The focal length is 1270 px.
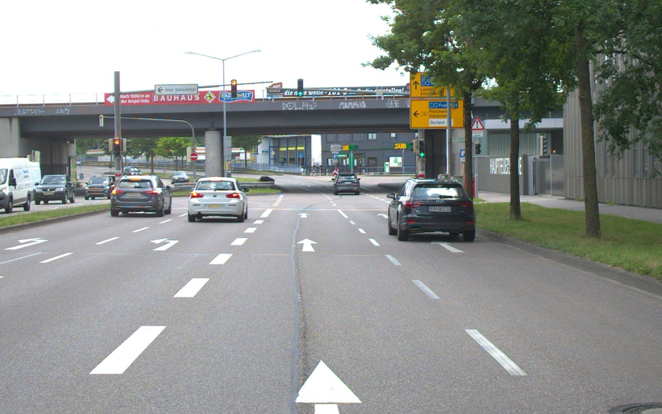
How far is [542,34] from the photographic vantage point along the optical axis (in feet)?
90.5

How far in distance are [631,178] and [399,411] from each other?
44670mm

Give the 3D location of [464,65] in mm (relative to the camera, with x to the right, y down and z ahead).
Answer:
(4418, -4659, 42046)

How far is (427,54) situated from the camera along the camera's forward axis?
45410 mm

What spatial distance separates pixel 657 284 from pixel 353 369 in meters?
8.21

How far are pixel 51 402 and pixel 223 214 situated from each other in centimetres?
3195

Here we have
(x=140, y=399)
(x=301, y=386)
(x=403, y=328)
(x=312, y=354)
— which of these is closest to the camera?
(x=140, y=399)

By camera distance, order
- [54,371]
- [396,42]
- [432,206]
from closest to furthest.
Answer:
1. [54,371]
2. [432,206]
3. [396,42]

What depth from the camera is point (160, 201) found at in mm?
43644

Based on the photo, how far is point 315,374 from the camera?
32.1ft

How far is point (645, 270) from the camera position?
708 inches

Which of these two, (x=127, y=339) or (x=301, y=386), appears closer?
(x=301, y=386)

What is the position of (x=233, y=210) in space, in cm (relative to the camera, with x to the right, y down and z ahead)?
(-305, 10, 3970)

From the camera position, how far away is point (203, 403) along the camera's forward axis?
849 cm

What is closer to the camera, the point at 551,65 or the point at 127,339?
the point at 127,339

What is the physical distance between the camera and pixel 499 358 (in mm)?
10700

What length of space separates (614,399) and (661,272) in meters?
8.99

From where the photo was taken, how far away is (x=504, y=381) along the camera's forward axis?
950cm

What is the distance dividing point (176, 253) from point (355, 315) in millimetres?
10817

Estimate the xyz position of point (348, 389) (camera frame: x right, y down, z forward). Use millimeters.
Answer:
(127, 1305, 9171)

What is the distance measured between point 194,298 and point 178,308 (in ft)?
3.53

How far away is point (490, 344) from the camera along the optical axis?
38.3ft

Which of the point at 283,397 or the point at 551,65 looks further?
the point at 551,65
